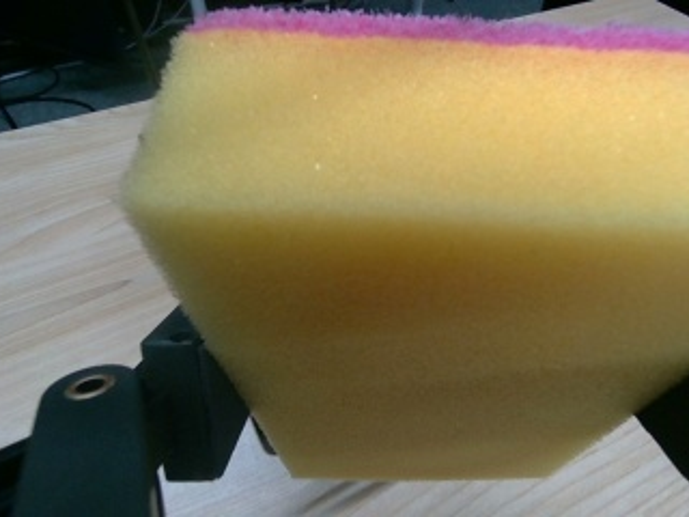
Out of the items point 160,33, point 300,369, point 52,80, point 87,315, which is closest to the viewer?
point 300,369

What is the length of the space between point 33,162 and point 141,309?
0.160 meters

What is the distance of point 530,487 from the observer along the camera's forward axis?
0.196m

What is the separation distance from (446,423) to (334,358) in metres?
0.030

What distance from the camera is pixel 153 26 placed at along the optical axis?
1792mm

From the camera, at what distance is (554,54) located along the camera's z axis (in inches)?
1.65

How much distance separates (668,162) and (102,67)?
6.477ft

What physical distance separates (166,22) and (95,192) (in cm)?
178.3

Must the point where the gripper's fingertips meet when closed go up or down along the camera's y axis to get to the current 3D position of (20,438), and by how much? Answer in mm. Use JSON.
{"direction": "down", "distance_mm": 72}

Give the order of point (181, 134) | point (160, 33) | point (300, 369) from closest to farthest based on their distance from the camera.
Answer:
1. point (181, 134)
2. point (300, 369)
3. point (160, 33)

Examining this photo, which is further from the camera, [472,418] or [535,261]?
[472,418]

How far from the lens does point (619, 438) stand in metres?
0.208

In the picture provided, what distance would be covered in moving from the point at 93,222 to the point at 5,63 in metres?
1.806

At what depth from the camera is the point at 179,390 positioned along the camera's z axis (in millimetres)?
71

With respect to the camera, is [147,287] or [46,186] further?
[46,186]

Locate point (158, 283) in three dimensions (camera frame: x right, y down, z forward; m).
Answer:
(-0.103, 0.014, 0.272)

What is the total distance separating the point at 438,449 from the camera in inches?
3.48

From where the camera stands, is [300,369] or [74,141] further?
[74,141]

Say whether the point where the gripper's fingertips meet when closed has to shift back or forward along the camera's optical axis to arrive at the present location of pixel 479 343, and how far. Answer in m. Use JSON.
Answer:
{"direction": "back", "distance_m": 0.060}

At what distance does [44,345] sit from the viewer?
248mm

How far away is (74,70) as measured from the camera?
168.8cm

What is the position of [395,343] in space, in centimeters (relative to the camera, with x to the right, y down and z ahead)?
(0.6, 1.0, 5.3)

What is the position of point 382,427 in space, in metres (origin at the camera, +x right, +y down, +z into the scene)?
(0.007, 0.029, 0.079)

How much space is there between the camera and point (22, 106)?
5.129 ft

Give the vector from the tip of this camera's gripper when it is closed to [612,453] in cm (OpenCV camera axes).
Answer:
(10.4, 8.3, 9.2)

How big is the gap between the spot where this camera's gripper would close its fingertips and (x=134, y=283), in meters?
0.210

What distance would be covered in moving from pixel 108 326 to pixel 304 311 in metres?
0.240
